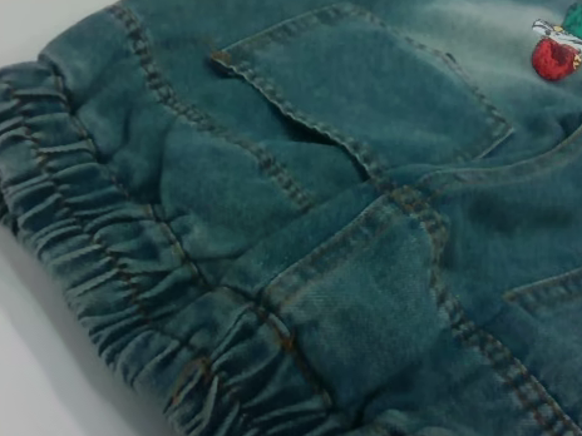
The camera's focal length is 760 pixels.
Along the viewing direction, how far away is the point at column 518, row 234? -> roughly 30.9 centimetres
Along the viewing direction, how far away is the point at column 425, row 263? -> roughly 27.0 centimetres
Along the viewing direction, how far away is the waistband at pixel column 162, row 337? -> roughly 22.4 centimetres
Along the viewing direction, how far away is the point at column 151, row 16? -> roughly 32.3 centimetres
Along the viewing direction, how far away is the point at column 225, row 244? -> roughly 26.1 centimetres
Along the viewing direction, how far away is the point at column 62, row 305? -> roughly 23.9 centimetres
